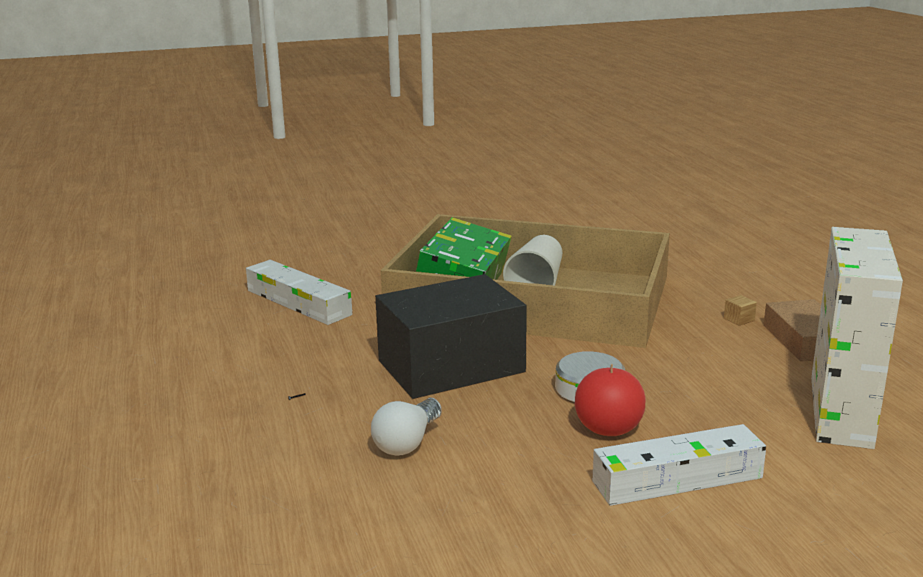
Comparing how far the cup at column 535, row 263 and the surface at column 393, row 351 are from the camera, the nearer is the surface at column 393, row 351.
The camera sees the surface at column 665, row 259 at a depth of one hundred fifty-one centimetres.
Looking through the camera, the box at column 464, row 251 is about one hundred forty-nine centimetres away.
